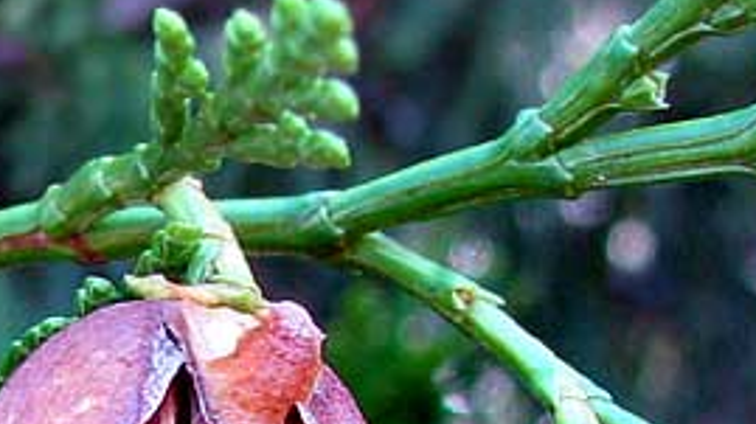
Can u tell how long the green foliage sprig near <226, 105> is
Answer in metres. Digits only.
0.011
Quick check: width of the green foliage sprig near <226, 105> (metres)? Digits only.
0.005
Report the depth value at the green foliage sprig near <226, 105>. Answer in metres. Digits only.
0.090
